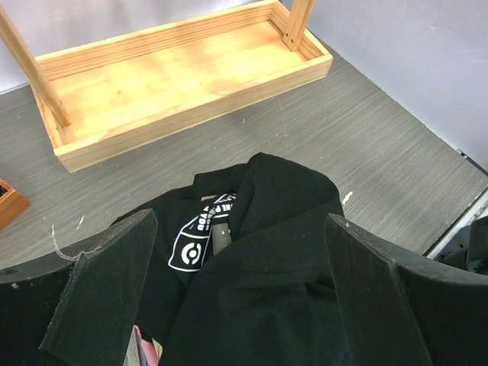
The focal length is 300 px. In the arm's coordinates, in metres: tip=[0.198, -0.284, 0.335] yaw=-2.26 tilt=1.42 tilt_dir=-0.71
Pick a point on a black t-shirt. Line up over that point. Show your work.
Black t-shirt: pixel (255, 304)
Where the gripper would land: (226, 271)
Gap right in the image ≈ 0.023 m
Gap up in the image ≈ -0.024 m
Image right, in the arm's axes = (cos(yaw), sin(yaw)) = (cos(-2.26), sin(-2.26)) = (-0.636, -0.772)
Image up, in the arm's axes = (-sin(yaw), cos(yaw)) = (0.772, -0.636)
Move = gap right × image right + gap up × image up = 0.023 × (-0.636, -0.772) + (-0.024) × (0.772, -0.636) = (-0.033, -0.002) m
Target = tip + move = (0.198, -0.284) + (-0.033, -0.002) = (0.165, -0.286) m
Length of the move = √((-0.033)² + (-0.002)²) = 0.033 m
Lined up to begin with (within 0.02 m)? 0.033 ≥ 0.02, so no
